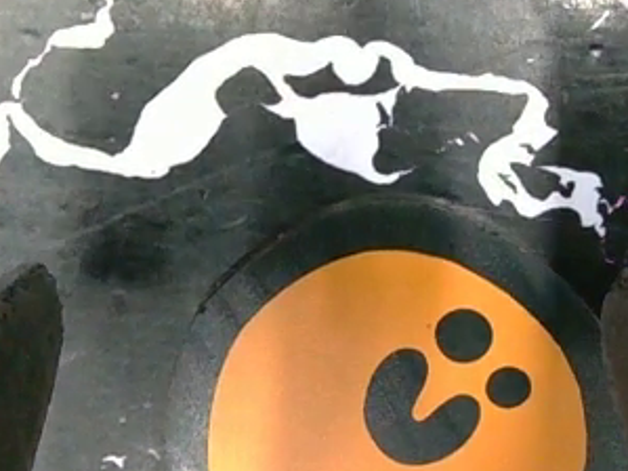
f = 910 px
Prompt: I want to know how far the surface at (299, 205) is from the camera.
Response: Approximately 15.2 centimeters

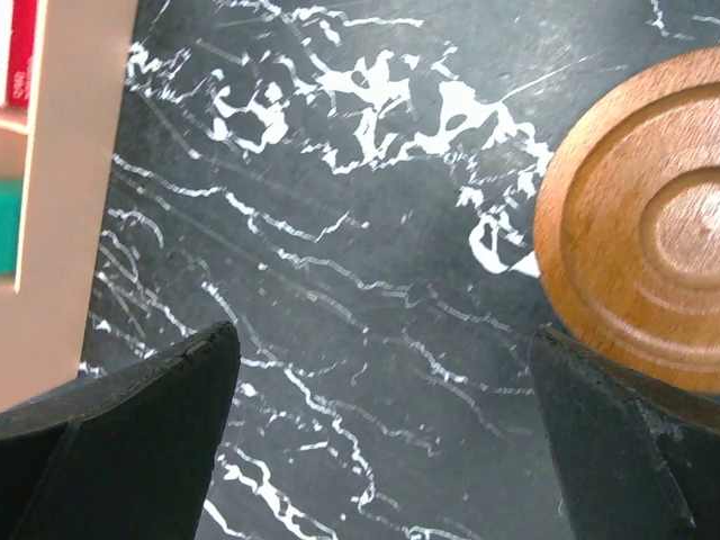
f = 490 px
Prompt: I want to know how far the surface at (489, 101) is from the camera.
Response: Approximately 17.6 centimeters

